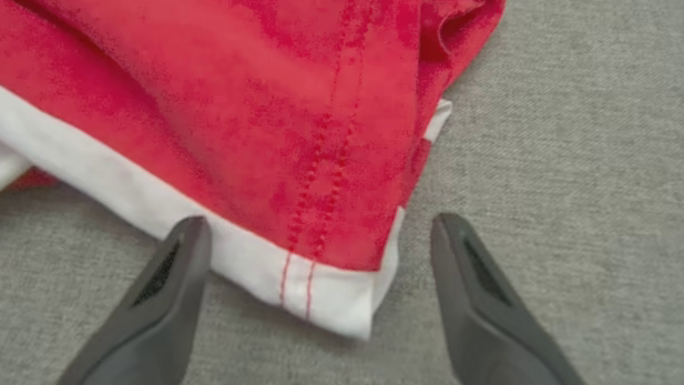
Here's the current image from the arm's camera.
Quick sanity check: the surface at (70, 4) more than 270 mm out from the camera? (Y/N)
N.
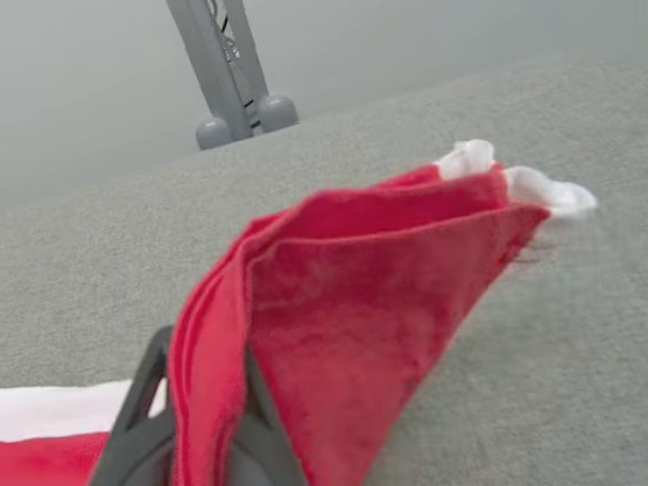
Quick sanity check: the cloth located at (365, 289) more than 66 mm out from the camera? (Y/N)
Y.
